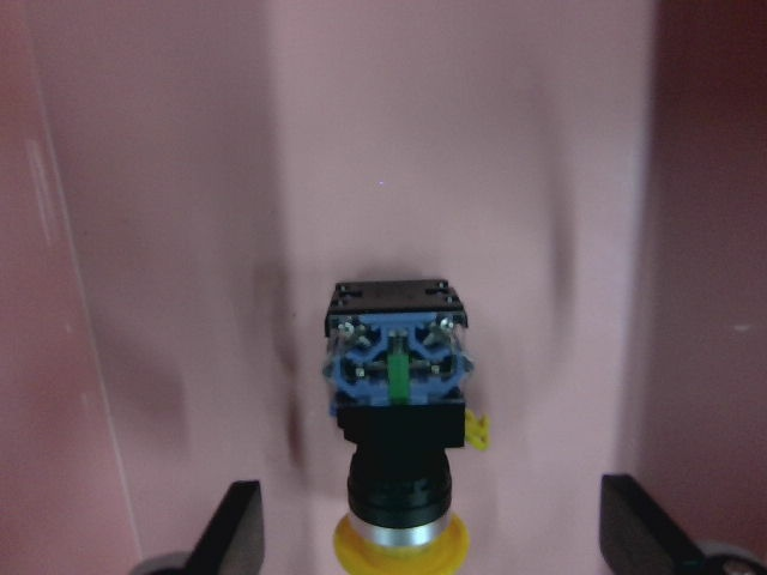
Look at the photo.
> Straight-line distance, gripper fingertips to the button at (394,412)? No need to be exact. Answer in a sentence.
Right now, the button at (394,412) is 4 centimetres from the gripper tips.
